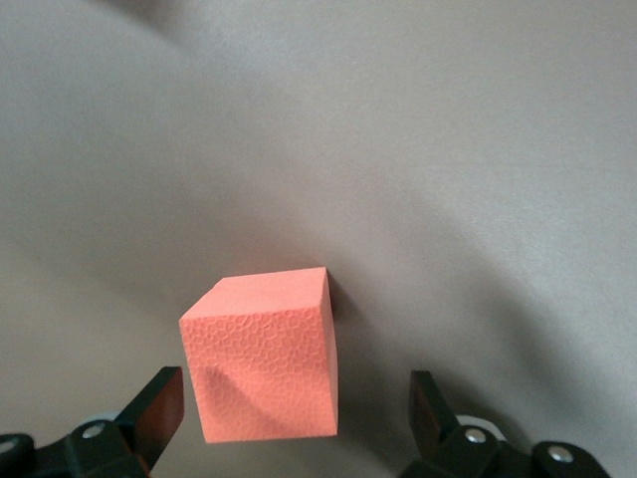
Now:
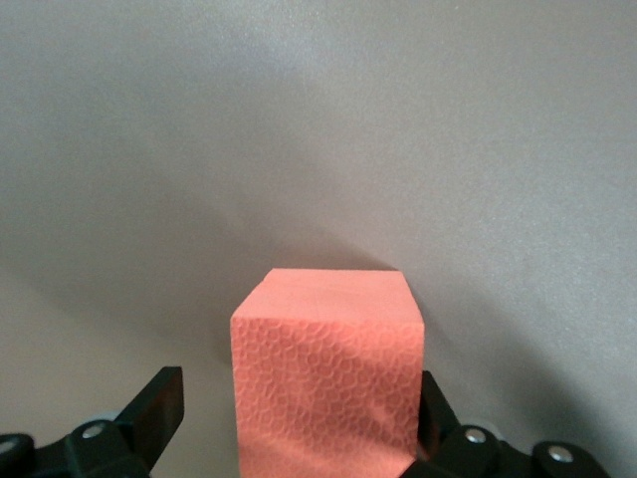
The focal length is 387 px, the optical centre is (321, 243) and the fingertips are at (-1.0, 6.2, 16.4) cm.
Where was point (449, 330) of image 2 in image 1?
[366, 311]
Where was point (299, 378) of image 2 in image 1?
[236, 359]
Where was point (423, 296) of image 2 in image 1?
[344, 286]
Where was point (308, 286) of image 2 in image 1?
[246, 285]
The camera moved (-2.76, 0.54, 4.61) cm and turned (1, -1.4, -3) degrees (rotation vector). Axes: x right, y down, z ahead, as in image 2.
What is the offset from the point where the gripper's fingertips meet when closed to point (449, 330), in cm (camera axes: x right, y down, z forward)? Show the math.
In image 1: (366, 311)
Lens distortion: small
With the camera's turn undone = (366, 311) rotated by (-1, 1.4, 3) degrees = (372, 321)
Disparity in x = 372 − 449 = -77 px
Pixels from centre = 372 − 321 = 51 px
Depth = (focal length × move right − pixels from centre × move ahead) / disparity = (387 × (-2.76) − 51 × 4.61) / (-77) = (-1068.12 − 235.11) / (-77) = -1303.23 / (-77) = 16.9 cm
Right of the camera = (x − centre x) × depth / focal length = (449 − 321) × 16.9 / 387 = 5.6 cm
Down from the camera = (y − centre y) × depth / focal length = (330 − 243) × 16.9 / 387 = 3.8 cm
Offset = (right, down, depth) − fingertips = (5.6, 3.8, 16.9) − (-1.0, 6.2, 16.4) = (6.6, -2.4, 0.5) cm
Between the fingers? no
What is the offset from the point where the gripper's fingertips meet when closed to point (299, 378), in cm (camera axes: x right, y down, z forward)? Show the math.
In image 1: (236, 359)
Lens distortion: small
With the camera's turn undone = (236, 359) rotated by (-1, 1.4, 3) degrees = (239, 361)
Disparity in x = 239 − 299 = -60 px
Pixels from centre = 239 − 321 = -82 px
Depth = (focal length × move right − pixels from centre × move ahead) / disparity = (387 × (-2.76) − (-82) × 4.61) / (-60) = (-1068.12 − (-378.02)) / (-60) = -690.1 / (-60) = 11.5 cm
Right of the camera = (x − centre x) × depth / focal length = (299 − 321) × 11.5 / 387 = -0.7 cm
Down from the camera = (y − centre y) × depth / focal length = (378 − 243) × 11.5 / 387 = 4.0 cm
Offset = (right, down, depth) − fingertips = (-0.7, 4.0, 11.5) − (-1.0, 6.2, 16.4) = (0.3, -2.2, -4.9) cm
Between the fingers? no
